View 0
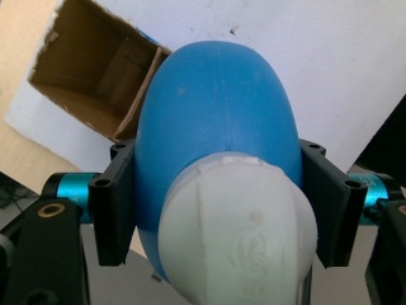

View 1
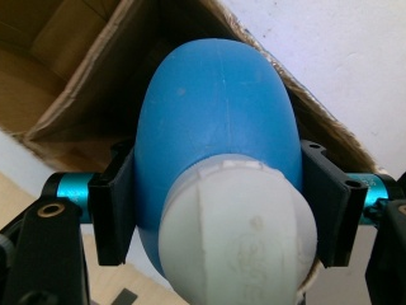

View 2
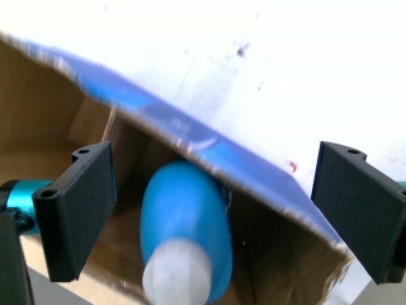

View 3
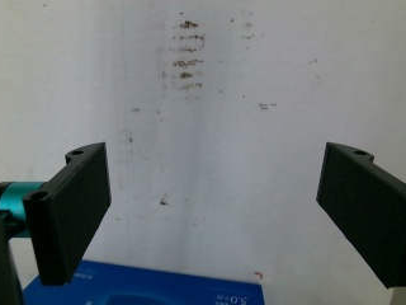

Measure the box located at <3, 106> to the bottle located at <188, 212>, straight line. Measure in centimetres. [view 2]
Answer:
17.1 centimeters
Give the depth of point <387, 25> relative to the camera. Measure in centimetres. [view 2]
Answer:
27.8 centimeters
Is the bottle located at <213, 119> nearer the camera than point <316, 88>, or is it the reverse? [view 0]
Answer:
the bottle located at <213, 119>
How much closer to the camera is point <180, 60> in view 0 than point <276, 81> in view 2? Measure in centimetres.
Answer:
19.5 centimeters
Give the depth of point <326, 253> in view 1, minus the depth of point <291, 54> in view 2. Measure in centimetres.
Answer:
-20.3 centimeters
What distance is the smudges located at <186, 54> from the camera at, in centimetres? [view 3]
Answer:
26.2 centimeters
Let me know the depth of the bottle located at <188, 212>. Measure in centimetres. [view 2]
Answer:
14.1 centimeters
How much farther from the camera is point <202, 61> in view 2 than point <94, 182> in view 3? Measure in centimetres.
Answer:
20.6 centimeters
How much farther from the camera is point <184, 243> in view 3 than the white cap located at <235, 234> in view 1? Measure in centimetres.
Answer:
25.5 centimeters
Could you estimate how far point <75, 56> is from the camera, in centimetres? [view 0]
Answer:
31.0 centimeters
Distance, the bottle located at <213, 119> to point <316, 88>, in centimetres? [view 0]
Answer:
37.0 centimeters
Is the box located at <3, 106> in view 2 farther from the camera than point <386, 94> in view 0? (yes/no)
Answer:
no
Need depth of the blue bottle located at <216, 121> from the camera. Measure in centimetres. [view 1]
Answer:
8.3 centimeters
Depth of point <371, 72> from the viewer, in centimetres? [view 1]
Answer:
29.3 centimeters
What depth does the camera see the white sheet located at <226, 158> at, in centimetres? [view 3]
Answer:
28.4 centimeters
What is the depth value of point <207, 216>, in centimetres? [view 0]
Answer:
5.8 centimeters
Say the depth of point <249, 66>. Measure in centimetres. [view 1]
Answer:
9.4 centimeters
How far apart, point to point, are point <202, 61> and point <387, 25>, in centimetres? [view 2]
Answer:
18.5 centimeters
